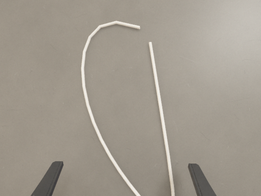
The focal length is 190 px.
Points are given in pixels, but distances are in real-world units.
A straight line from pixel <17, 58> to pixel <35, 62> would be 1 inch long.
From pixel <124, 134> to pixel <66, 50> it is 4 inches.
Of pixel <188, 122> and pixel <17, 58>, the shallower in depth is pixel <188, 122>.
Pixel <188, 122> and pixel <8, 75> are 8 inches apart.
